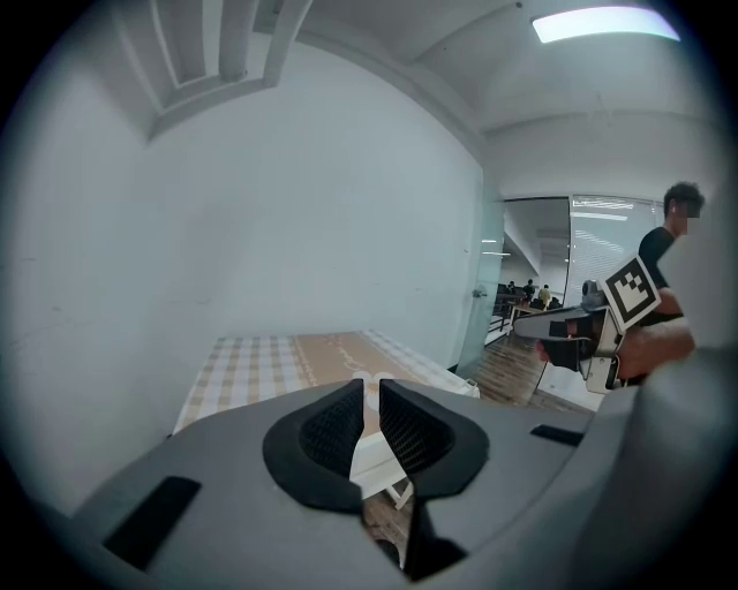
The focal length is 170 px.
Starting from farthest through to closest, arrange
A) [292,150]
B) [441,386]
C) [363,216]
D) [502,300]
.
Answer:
[502,300]
[363,216]
[292,150]
[441,386]

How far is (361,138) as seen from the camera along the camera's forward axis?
2.600 feet

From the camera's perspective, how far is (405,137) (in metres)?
0.943

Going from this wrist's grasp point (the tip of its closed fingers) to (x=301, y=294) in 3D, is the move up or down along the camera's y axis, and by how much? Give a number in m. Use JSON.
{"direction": "up", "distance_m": 0.053}

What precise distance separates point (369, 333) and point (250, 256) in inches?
26.18

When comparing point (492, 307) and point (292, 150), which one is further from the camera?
point (492, 307)

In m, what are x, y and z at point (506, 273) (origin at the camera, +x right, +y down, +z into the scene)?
(3.457, -0.530, 3.770)

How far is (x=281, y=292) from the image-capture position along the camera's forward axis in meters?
0.740

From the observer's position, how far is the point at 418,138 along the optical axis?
1.001 metres

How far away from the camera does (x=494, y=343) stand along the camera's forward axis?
2858 millimetres

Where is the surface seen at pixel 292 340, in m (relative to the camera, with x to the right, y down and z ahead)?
(-0.327, 0.192, 0.673)

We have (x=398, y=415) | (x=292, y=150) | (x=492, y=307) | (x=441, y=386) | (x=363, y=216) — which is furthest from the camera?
(x=492, y=307)

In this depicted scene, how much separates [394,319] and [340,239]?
622 millimetres

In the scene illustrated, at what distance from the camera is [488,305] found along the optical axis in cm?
184.3

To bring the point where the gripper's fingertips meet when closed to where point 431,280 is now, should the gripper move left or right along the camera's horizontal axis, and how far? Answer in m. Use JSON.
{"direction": "right", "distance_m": 0.464}

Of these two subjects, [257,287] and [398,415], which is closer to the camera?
[398,415]

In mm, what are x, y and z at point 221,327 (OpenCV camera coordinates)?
(-639, 144, 605)

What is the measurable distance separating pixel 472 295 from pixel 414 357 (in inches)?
48.06

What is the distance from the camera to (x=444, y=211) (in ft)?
4.184

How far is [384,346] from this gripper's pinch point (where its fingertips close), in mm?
670

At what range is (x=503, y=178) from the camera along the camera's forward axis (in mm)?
1725

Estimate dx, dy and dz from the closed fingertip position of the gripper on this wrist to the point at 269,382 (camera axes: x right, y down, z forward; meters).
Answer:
(-0.285, 0.186, 0.295)

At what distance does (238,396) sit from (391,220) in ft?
3.533

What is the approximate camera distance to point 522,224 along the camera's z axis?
2.459 m

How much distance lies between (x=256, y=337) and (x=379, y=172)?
1081 millimetres

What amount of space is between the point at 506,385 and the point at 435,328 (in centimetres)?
128.7

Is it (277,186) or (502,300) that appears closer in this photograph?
(277,186)
